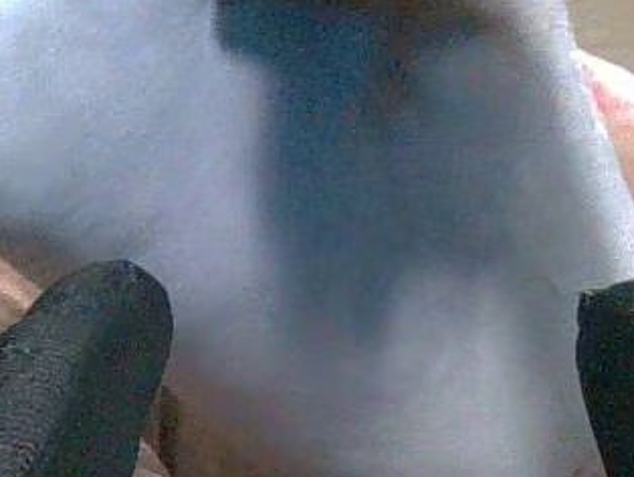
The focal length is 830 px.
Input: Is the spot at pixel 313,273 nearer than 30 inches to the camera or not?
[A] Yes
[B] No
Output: A
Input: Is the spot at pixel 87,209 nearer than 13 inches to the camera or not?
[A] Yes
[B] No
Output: A
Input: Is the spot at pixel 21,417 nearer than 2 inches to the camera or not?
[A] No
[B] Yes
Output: A
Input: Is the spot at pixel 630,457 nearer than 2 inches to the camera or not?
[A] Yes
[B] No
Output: B
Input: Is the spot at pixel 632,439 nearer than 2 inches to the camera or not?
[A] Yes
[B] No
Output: B
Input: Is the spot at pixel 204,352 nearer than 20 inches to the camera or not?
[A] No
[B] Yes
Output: B
